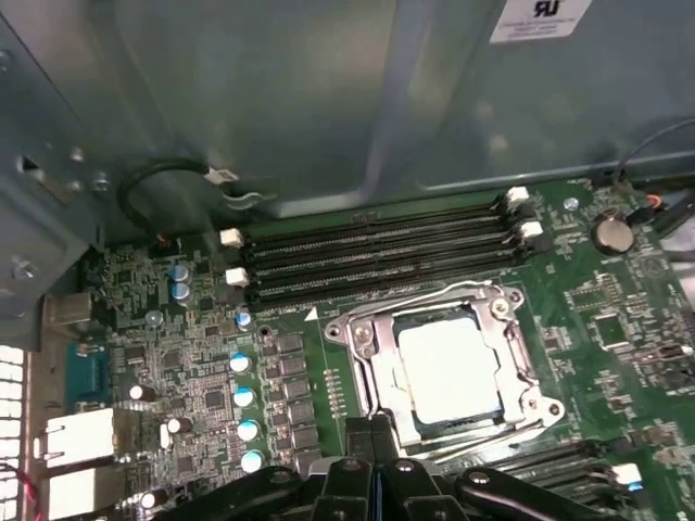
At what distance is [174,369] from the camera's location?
19.3 centimetres

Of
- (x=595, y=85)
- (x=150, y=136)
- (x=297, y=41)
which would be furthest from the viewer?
(x=595, y=85)

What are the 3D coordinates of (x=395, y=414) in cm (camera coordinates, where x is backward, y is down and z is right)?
(-18.8, 6.5, 2.2)

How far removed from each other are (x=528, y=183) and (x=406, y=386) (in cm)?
13.8

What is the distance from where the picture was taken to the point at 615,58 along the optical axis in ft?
0.532

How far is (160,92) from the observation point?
137 mm

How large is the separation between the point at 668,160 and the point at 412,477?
25.7cm

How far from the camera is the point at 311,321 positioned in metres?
0.206

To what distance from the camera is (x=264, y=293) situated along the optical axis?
8.17 inches

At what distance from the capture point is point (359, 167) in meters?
0.203

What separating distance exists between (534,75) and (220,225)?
0.155 m

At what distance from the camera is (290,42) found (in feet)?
0.427

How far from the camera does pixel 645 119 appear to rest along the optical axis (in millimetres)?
209

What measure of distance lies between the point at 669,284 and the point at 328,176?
0.631ft

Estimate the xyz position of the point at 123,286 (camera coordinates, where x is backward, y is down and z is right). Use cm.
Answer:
(-20.5, 1.0, -10.6)

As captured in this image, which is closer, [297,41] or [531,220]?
[297,41]

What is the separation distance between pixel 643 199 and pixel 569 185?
0.125 feet

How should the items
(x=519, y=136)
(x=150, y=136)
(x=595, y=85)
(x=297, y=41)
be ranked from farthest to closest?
(x=519, y=136), (x=595, y=85), (x=150, y=136), (x=297, y=41)

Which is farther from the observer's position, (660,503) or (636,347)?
(636,347)

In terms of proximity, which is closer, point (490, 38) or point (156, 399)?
point (490, 38)

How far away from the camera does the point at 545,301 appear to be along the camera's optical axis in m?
0.220

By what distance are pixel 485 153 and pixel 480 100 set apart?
0.043 meters

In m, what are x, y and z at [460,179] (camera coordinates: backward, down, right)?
(-0.229, -0.045, 0.061)
